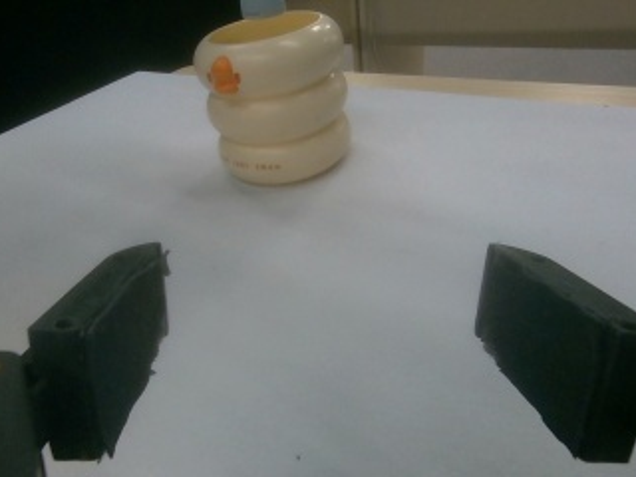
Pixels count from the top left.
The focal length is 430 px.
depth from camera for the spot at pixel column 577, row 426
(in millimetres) 74 millimetres
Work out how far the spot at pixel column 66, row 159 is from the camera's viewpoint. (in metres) 0.395 metres
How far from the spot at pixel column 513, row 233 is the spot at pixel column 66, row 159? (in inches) 15.2 inches
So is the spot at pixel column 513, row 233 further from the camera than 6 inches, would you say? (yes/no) yes
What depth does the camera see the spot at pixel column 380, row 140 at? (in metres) 0.353 metres
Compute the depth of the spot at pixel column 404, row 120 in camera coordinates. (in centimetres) 37.8 centimetres
